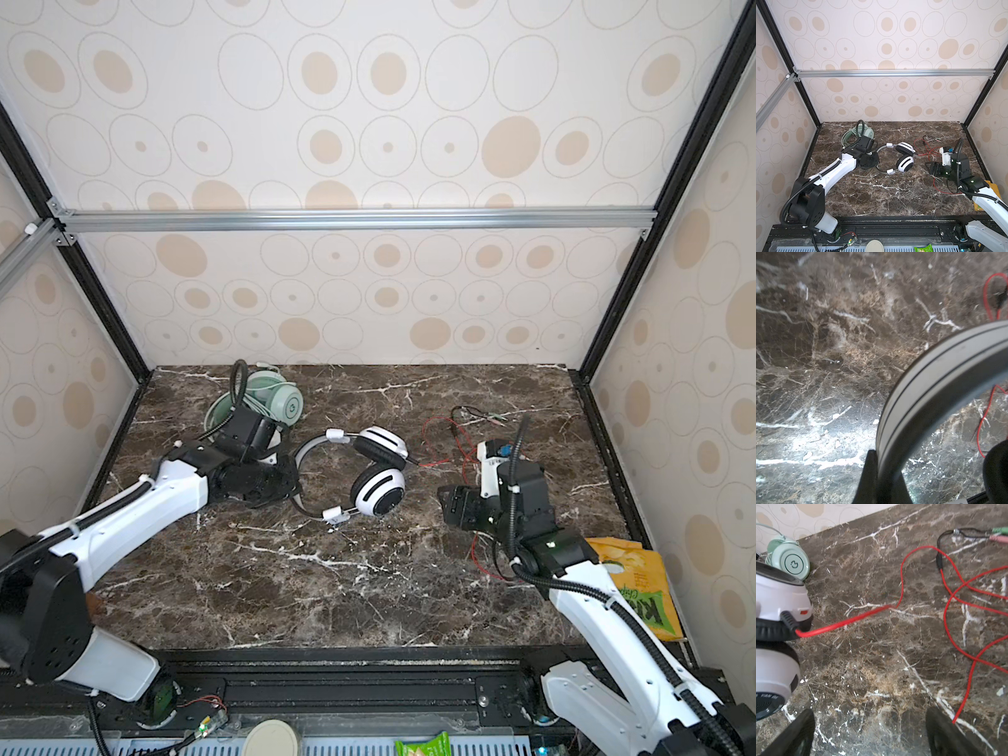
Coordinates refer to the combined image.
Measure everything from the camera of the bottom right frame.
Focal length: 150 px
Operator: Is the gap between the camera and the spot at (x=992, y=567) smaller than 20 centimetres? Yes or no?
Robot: No
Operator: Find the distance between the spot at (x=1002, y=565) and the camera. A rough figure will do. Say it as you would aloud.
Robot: Twenty-seven centimetres
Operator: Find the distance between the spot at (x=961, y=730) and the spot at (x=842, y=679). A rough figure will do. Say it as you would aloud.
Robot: Twenty centimetres
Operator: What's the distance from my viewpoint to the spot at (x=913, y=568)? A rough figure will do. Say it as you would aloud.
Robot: Thirty-three centimetres
